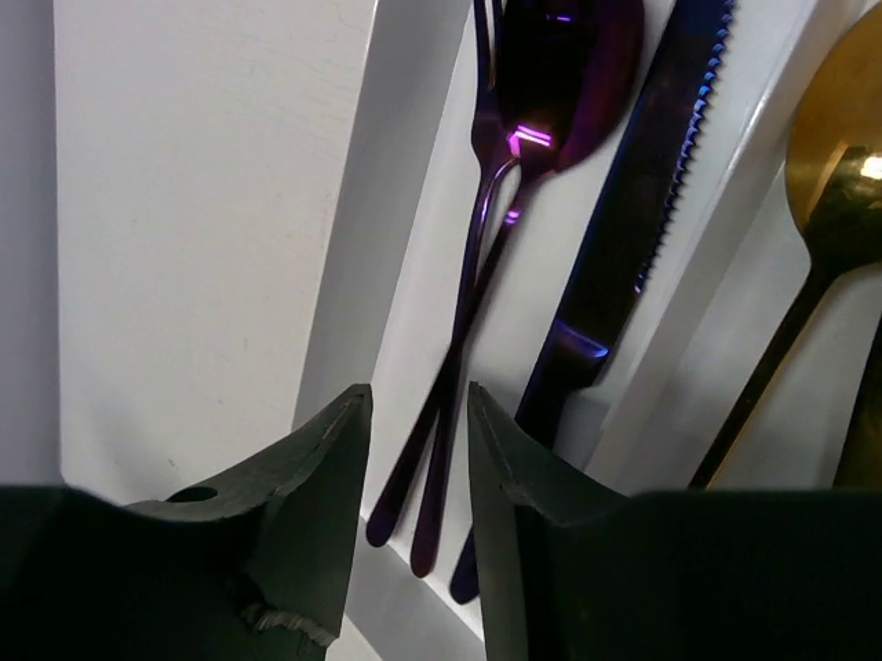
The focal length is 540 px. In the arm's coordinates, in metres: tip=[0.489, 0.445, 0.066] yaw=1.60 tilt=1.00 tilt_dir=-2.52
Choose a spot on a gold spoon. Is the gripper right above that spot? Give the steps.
Gold spoon: at (834, 154)
Spot straight below the gripper: (497, 380)
Gap right in the image ≈ 0.088 m
Gap up in the image ≈ 0.057 m
Image right, in the arm's axes = (cos(yaw), sin(yaw)) = (cos(1.60), sin(1.60)) = (-0.029, 1.000)
Image up, in the arm's axes = (-sin(yaw), cos(yaw)) = (-1.000, -0.029)
Move = gap right · image right + gap up · image up = 0.088 · (-0.029, 1.000) + 0.057 · (-1.000, -0.029) = (-0.060, 0.086) m
Target = tip + move = (0.489, 0.445) + (-0.060, 0.086) = (0.429, 0.531) m
Distance to move = √((-0.060)² + 0.086²) = 0.105 m
Lined up (within 0.02 m)? 0.105 ≥ 0.02, so no
